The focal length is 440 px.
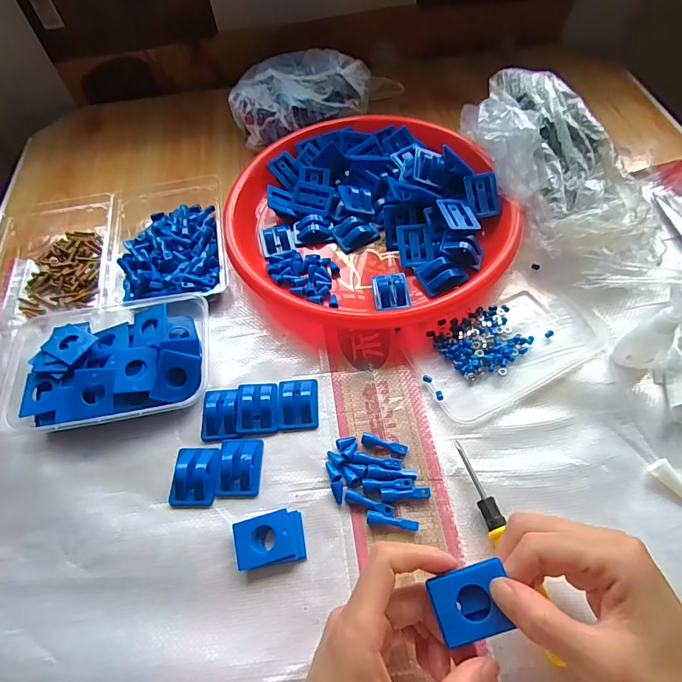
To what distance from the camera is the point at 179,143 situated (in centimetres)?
60.0

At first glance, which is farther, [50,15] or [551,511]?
[50,15]

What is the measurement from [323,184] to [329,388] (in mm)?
246

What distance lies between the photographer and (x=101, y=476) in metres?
0.354

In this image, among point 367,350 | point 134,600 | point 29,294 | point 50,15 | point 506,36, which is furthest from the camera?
point 506,36

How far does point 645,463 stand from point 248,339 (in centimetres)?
34.4

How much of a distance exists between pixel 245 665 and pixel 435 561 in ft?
0.472

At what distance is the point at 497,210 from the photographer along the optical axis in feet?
1.502

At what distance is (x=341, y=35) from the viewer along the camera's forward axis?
2.179ft

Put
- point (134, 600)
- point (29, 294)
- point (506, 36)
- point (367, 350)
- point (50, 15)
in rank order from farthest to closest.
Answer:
point (506, 36) → point (50, 15) → point (29, 294) → point (367, 350) → point (134, 600)

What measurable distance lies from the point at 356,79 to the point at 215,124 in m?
0.204

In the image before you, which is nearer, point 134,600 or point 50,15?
point 134,600

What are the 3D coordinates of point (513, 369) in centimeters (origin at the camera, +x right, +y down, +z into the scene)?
(15.2, 2.5, 38.7)

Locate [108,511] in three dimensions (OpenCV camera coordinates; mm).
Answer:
(-178, 131, 337)

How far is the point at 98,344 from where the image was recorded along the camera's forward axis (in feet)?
1.299

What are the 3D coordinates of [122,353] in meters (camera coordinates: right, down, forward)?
(-0.188, 0.011, 0.378)

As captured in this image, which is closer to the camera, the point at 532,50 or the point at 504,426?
the point at 504,426

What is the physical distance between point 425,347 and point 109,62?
25.18 inches

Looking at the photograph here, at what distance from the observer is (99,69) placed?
65.1cm

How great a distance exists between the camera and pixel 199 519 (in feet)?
1.089

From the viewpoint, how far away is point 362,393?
1.254 ft

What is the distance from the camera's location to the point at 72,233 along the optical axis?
1.660ft

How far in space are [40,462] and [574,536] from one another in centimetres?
39.4
